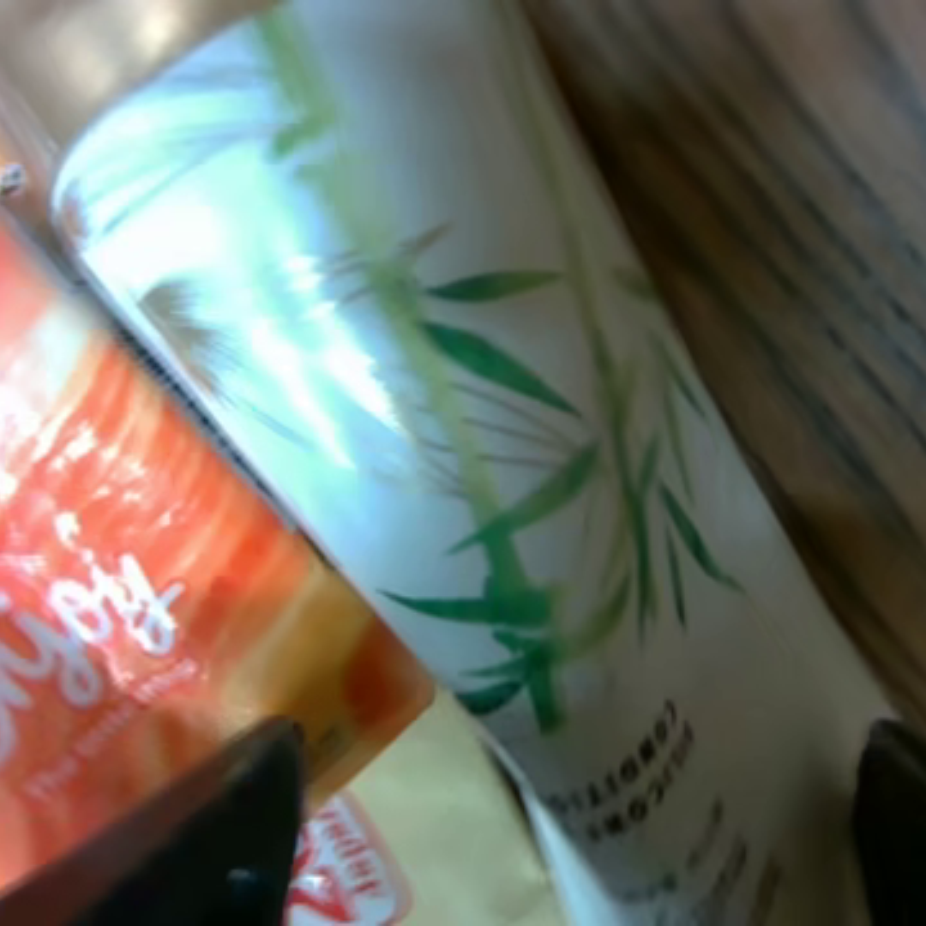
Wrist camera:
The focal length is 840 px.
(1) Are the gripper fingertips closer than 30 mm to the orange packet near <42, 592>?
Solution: No
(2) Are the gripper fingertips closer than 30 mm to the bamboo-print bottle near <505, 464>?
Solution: No
